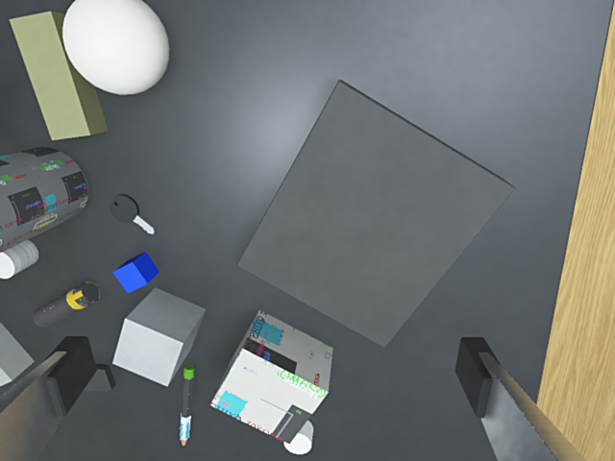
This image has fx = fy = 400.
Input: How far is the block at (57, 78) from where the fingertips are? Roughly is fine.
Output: Something like 30 centimeters.
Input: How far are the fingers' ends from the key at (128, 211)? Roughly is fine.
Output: Looks like 29 centimeters.
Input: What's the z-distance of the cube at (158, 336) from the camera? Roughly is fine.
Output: About 34 centimeters from the camera.
